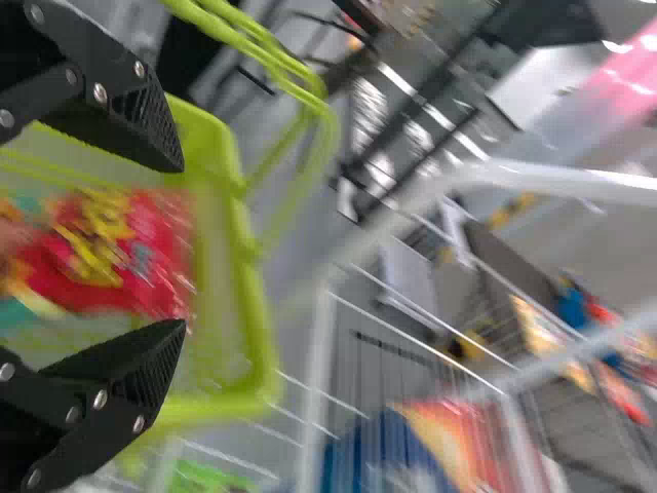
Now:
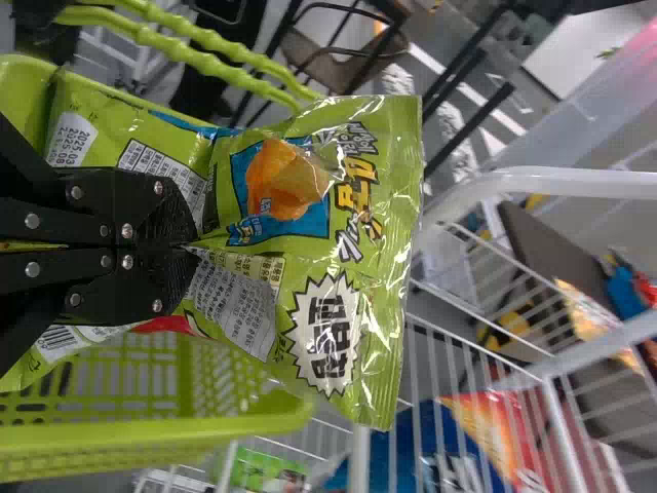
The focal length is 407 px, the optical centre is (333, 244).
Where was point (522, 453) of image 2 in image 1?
[479, 468]
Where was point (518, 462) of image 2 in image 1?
[476, 476]
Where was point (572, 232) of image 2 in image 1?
[530, 254]
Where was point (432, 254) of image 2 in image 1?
[395, 270]
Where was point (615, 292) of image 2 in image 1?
[569, 312]
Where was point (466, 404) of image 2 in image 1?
[424, 414]
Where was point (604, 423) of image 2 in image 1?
[556, 440]
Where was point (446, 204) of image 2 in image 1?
[410, 196]
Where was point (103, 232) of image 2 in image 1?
moved
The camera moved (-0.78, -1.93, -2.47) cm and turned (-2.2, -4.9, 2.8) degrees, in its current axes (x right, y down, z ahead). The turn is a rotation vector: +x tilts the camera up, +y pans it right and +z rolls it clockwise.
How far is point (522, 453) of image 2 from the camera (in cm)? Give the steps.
Same point in image 1: (479, 468)
Lens distortion: small
Corrected for the turn = (479, 468) rotated by (2.2, 4.9, -2.8) degrees = (527, 447)
Shift in y = 447 - 453 = -6 px, too small to triangulate
Estimated depth: about 37.8 cm
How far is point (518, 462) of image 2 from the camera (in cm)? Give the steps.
Same point in image 1: (476, 476)
Lens distortion: small
Corrected for the turn = (476, 476) rotated by (2.2, 4.9, -2.8) degrees = (524, 455)
Shift in y = 455 - 462 = -7 px, too small to triangulate
Estimated depth: about 37.1 cm
